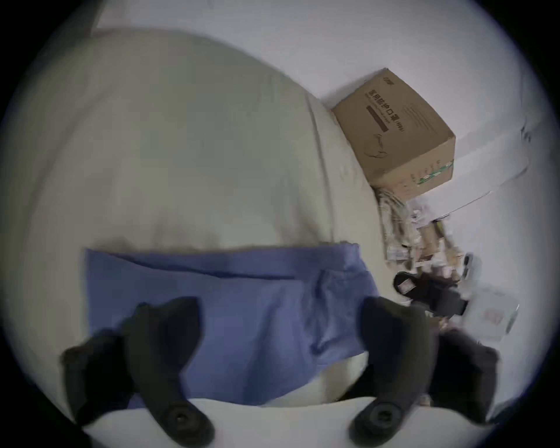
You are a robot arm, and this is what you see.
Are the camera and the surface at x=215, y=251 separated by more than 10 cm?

Yes.

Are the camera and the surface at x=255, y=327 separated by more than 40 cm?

No.

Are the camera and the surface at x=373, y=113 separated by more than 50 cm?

Yes.

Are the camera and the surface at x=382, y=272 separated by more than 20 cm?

Yes.

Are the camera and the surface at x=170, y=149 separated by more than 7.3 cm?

Yes.

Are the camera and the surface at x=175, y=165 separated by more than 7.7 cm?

Yes.

